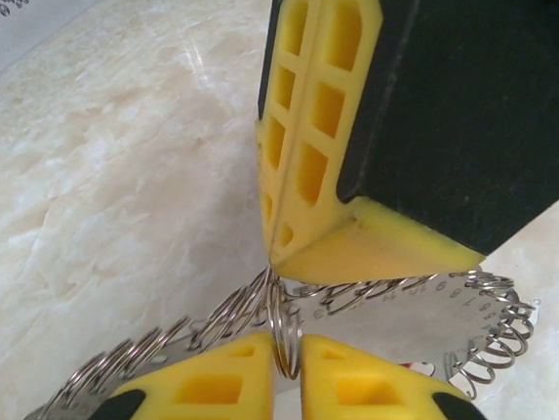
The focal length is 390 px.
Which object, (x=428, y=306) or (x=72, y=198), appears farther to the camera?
(x=72, y=198)

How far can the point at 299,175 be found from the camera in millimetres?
71

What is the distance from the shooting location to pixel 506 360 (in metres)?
0.187

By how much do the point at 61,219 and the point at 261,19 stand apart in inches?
12.81

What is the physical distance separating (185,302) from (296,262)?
0.181 metres

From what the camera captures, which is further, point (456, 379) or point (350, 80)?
point (456, 379)

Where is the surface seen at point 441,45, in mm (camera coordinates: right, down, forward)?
(19, -19, 44)

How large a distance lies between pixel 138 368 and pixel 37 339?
0.178m

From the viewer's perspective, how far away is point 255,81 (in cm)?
38.2

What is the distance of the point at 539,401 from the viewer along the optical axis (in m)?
0.174

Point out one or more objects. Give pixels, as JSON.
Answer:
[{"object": "keyring", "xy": [399, 317]}]

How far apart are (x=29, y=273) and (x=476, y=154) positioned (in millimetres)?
307

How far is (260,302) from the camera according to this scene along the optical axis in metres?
0.109

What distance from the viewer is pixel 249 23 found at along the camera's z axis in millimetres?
464

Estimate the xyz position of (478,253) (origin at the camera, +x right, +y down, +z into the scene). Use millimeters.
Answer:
(37, 8, 70)

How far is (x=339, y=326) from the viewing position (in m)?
0.119

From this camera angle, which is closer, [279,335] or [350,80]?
[350,80]

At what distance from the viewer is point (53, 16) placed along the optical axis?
57.2cm
